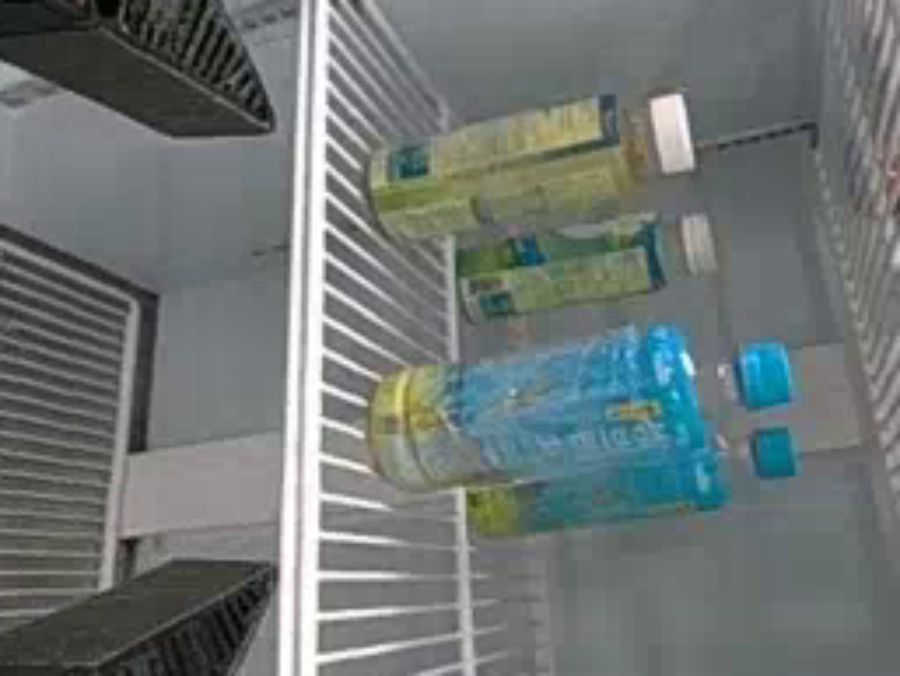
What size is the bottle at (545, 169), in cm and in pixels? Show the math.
Actual span ≈ 17.7 cm
Edge pixels: (371, 209), (689, 137)
Span in pixels = √((689 - 371)² + (209 - 137)²) = 326 px
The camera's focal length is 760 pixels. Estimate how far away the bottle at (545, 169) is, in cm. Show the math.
Depth = focal length · actual span / span in pixels = 760 · 17.7 / 326 = 41.3 cm
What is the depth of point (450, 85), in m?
0.562
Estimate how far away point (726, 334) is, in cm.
66.0
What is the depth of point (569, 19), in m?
0.511
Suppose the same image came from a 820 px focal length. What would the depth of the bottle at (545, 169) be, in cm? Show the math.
Depth = focal length · actual span / span in pixels = 820 · 17.7 / 326 = 44.5 cm
